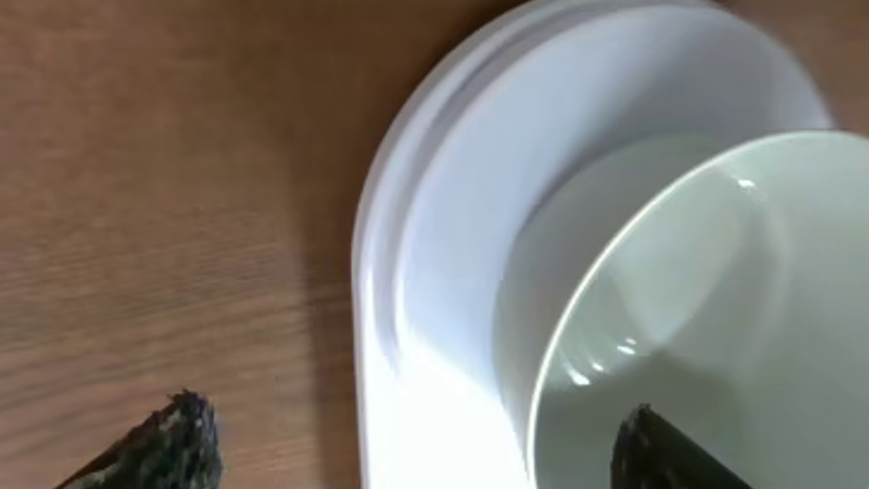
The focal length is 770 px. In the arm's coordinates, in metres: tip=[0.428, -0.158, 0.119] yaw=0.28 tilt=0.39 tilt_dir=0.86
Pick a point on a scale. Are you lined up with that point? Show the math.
Scale: at (613, 65)
Spot straight below the gripper: (274, 188)
Gap right in the image ~ 0.080 m
Gap up in the image ~ 0.036 m
Image right, in the arm's axes = (cos(yaw), sin(yaw)) = (cos(0.28), sin(0.28)) = (0.961, 0.276)
Image up, in the arm's axes = (-sin(yaw), cos(yaw)) = (-0.276, 0.961)
Move = gap right * image right + gap up * image up = 0.080 * (0.961, 0.276) + 0.036 * (-0.276, 0.961) = (0.067, 0.057) m
Goal = tip + move = (0.428, -0.158) + (0.067, 0.057) = (0.495, -0.101) m
Length of the move = sqrt(0.067**2 + 0.057**2) = 0.088 m
Lined up (within 0.02 m)? 0.088 >= 0.02, so no
